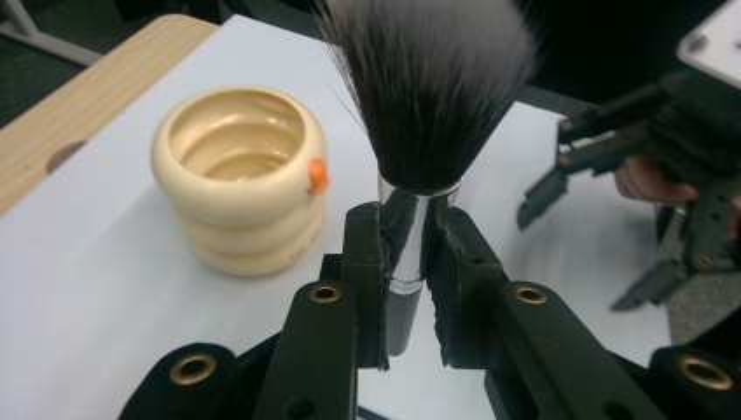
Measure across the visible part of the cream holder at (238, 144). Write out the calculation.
Actual span ≈ 12.1 cm
Opposite edges: (205, 93), (295, 259)
Span in pixels = √((295 − 205)² + (259 − 93)²) = 189 px
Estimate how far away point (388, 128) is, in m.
0.071
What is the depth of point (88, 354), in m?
0.231
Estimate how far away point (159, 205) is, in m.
0.295
